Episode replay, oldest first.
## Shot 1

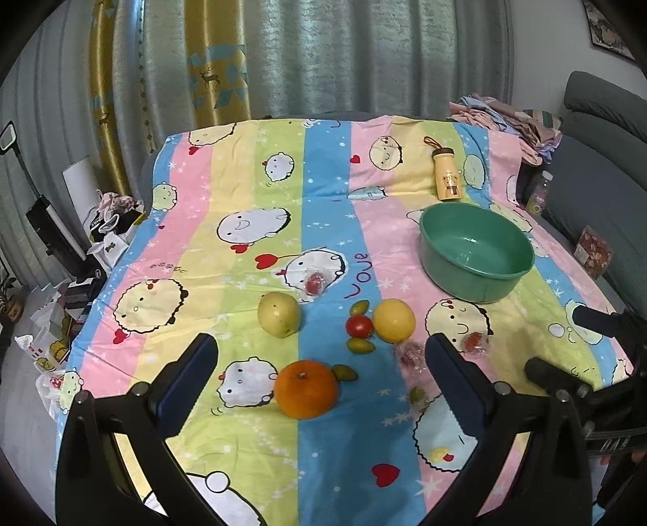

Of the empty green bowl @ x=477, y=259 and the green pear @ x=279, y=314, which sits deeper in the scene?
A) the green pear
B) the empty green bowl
B)
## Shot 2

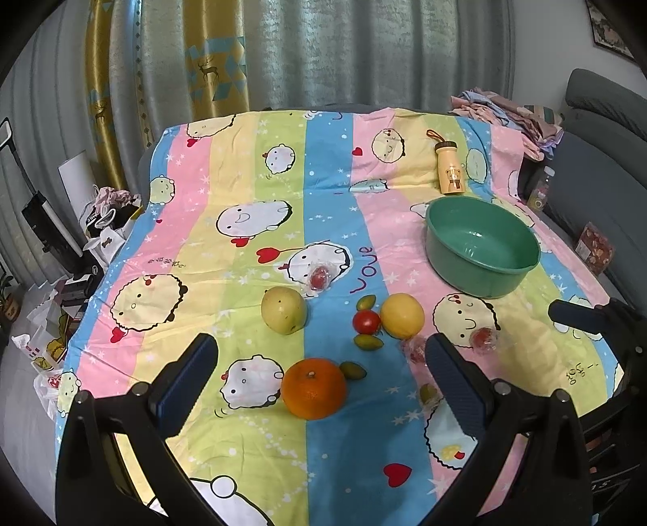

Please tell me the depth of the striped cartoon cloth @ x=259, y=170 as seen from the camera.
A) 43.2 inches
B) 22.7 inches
B)
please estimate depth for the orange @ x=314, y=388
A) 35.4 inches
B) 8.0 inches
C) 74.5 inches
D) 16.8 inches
B)
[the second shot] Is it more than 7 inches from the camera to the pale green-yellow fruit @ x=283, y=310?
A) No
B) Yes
B)
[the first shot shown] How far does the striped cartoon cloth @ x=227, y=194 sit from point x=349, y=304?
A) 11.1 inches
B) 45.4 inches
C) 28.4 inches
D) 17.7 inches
D)
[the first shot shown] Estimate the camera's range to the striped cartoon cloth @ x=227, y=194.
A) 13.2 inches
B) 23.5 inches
B)
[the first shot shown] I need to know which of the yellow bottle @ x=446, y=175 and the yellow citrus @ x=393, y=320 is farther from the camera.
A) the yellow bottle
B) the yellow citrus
A)
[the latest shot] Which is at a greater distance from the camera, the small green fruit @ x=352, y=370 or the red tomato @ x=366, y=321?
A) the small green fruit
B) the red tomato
B)
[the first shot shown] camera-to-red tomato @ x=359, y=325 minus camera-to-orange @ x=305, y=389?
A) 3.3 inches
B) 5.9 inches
A)
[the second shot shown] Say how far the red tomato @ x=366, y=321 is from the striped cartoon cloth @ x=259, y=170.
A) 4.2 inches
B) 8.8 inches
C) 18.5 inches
C)
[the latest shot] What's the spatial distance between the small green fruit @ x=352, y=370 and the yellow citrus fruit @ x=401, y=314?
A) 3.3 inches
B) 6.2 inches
A)
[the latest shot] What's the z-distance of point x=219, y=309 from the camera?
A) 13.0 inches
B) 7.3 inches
A)
